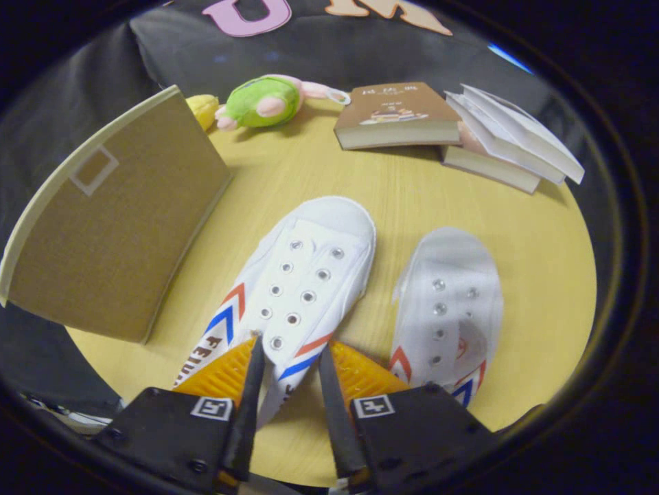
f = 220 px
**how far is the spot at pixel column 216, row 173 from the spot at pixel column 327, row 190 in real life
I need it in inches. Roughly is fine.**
6in.

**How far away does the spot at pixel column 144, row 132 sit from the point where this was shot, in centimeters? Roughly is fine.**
12cm.

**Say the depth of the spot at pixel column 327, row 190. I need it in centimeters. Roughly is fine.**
25cm.

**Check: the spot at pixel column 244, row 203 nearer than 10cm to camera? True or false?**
False.

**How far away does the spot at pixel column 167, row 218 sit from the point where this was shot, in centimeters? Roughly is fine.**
19cm.

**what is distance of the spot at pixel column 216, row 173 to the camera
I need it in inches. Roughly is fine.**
10in.

